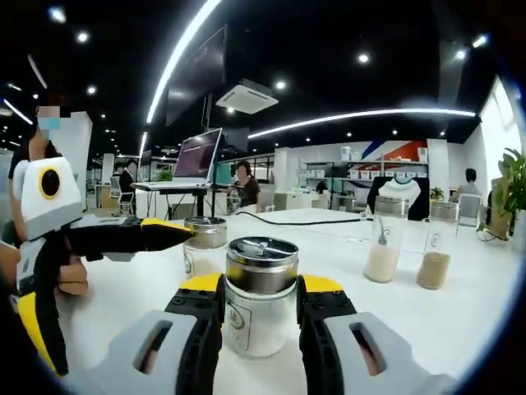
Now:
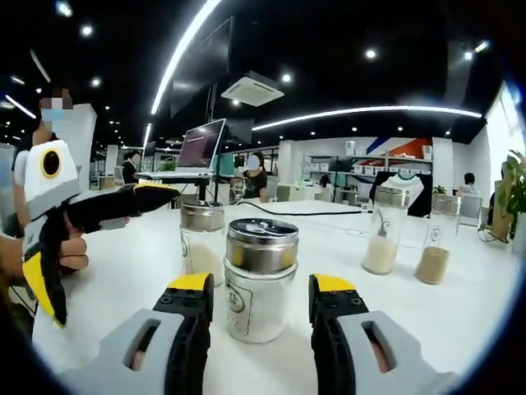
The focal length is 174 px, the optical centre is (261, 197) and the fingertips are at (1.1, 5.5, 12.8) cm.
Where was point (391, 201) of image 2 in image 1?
[391, 211]
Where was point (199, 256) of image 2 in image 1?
[203, 271]
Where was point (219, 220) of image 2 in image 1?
[221, 237]
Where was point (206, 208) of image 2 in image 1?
[209, 226]
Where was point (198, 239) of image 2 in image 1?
[202, 256]
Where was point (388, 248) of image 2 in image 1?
[389, 256]
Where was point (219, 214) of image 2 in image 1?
[222, 230]
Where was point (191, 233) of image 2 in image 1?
[195, 250]
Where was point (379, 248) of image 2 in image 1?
[380, 257]
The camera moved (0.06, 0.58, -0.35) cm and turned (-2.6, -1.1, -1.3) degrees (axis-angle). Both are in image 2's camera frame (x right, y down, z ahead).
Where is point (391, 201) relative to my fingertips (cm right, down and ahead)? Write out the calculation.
Same point in image 1: (391, 211)
Lens distortion: too large to triangulate
Estimated depth ≈ 17.5 cm
Right of the camera ≈ 16.4 cm
Down from the camera ≈ 0.6 cm
From the fingertips = (right, down, depth) - fingertips = (16.4, 0.6, 17.5) - (1.1, 5.5, 12.8) = (15.3, -4.9, 4.7) cm
Between the fingers? no
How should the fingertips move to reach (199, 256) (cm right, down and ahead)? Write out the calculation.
Same point in image 1: (203, 271)
Lens distortion: small
With the camera's turn undone = (203, 271) rotated by (2.6, 1.1, 1.3) degrees = (206, 260)
Disparity in x = 206 - 199 = 7 px, too small to triangulate
Estimated depth ≈ 14.8 cm
Right of the camera ≈ -5.8 cm
Down from the camera ≈ 5.5 cm
From the fingertips = (right, down, depth) - fingertips = (-5.8, 5.5, 14.8) - (1.1, 5.5, 12.8) = (-6.9, 0.0, 2.0) cm
Between the fingers? no
